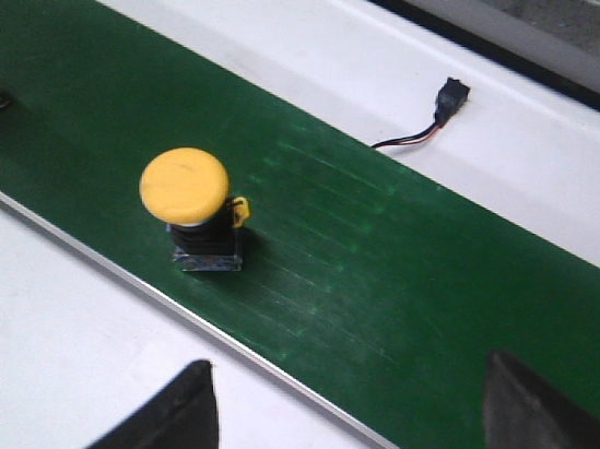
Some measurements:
The distance separating the yellow button at (186, 179) from the fingertips is 6 inches.
With the gripper as reference, the green conveyor belt at (379, 286) sits to the right.
The forward distance from the fingertips along the gripper's pointing direction to the green conveyor belt at (379, 286) is 7 inches.
